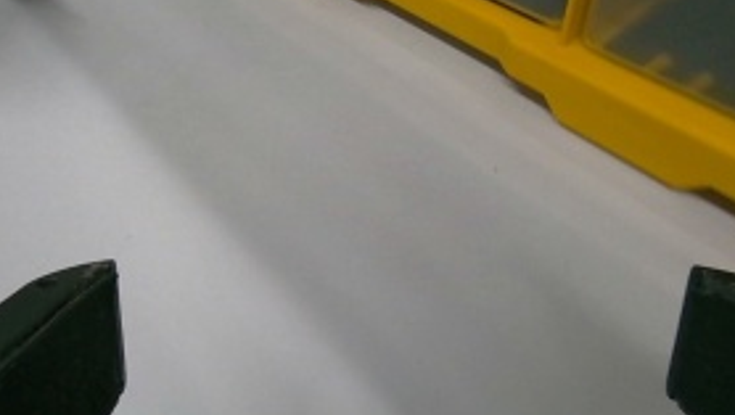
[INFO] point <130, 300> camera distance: 0.181 metres.
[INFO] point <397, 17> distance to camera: 0.274 metres.
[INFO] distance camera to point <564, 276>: 0.177 metres.
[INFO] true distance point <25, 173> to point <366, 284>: 0.150 metres.
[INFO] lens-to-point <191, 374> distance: 0.163 metres.
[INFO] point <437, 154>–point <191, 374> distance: 0.115 metres.
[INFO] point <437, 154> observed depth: 0.215 metres.
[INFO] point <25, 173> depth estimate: 0.225 metres.
